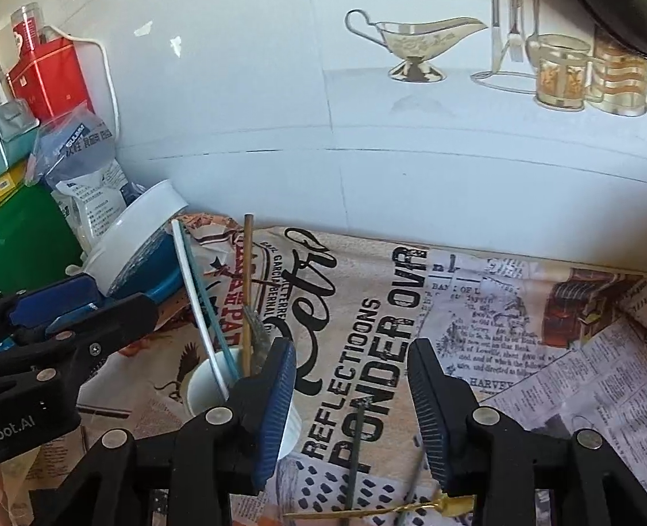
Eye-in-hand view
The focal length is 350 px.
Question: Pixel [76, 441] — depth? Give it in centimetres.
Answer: 33.9 centimetres

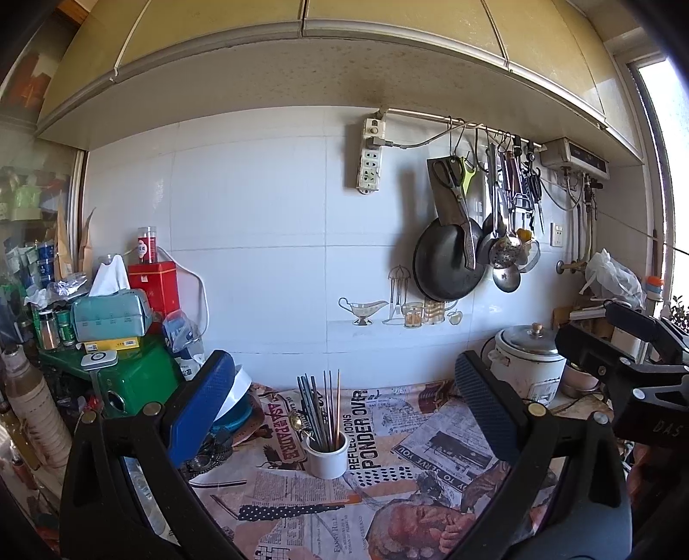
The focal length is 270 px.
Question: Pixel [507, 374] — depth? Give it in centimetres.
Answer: 59.8 centimetres

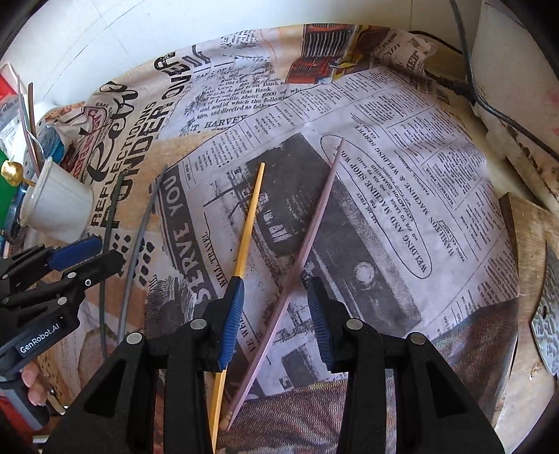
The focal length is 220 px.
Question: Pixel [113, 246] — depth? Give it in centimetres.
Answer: 17.4 centimetres

